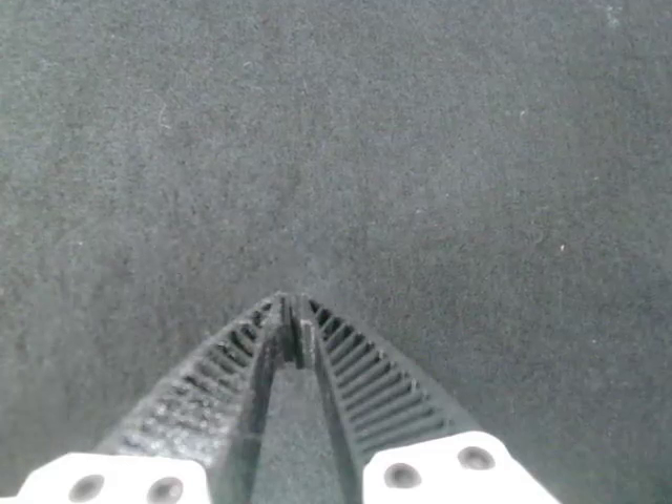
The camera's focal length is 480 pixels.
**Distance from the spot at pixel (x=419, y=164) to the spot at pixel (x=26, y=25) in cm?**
Straight line: 15.8 centimeters.

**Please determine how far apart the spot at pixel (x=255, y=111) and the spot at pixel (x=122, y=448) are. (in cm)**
It's about 12.5 centimeters.

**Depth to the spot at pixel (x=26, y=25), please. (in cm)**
It's about 18.2 centimeters away.

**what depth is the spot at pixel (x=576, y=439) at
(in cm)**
Estimated at 15.4 centimeters.

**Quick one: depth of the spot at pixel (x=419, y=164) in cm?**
The camera is 16.9 centimeters from the spot at pixel (x=419, y=164).

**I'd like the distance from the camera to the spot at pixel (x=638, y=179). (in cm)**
About 16.6 centimeters from the camera.

